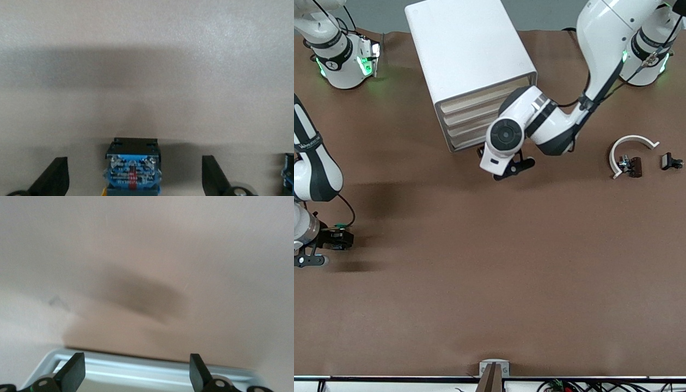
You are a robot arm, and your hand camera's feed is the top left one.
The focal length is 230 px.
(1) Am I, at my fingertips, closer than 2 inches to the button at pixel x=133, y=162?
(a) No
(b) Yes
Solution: b
